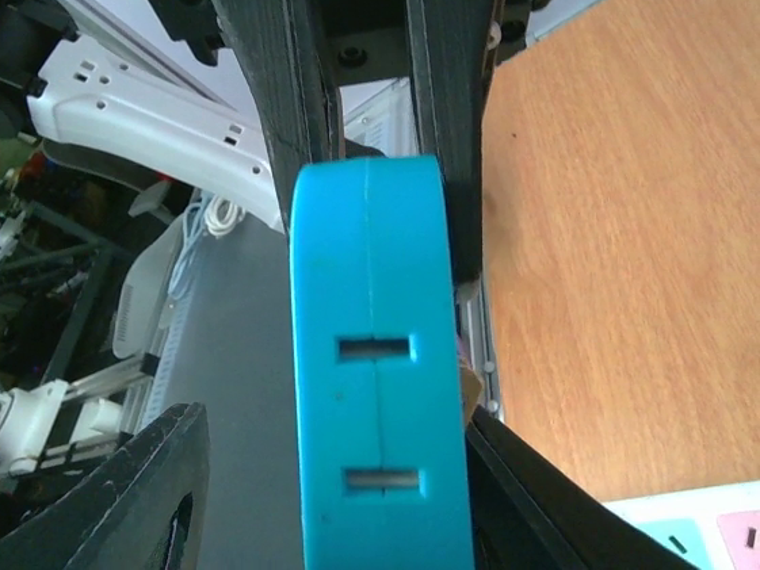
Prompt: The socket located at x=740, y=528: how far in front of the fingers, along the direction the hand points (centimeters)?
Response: 8.1 centimeters ahead.

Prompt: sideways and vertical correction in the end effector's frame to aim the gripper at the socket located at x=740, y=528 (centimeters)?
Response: Shift 17.8 centimeters to the right and 13.8 centimeters down.

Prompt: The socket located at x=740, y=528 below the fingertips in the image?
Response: Yes.

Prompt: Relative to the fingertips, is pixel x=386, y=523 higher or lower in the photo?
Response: Pixel x=386, y=523 is lower in the photo.

